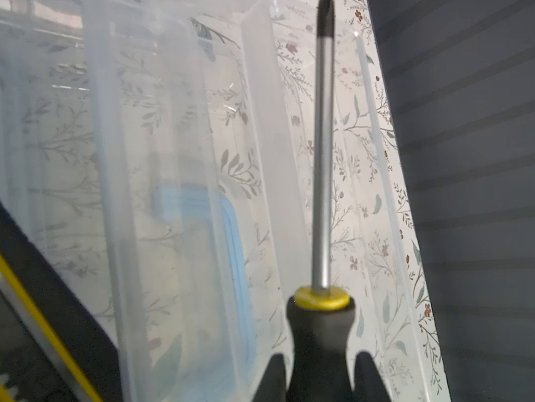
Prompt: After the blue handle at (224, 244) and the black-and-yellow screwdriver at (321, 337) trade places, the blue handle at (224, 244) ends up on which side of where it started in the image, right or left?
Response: Right.

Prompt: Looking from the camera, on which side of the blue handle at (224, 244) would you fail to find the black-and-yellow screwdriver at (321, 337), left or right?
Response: Left.

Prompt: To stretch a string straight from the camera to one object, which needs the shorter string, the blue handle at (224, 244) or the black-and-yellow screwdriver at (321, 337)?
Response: The black-and-yellow screwdriver.

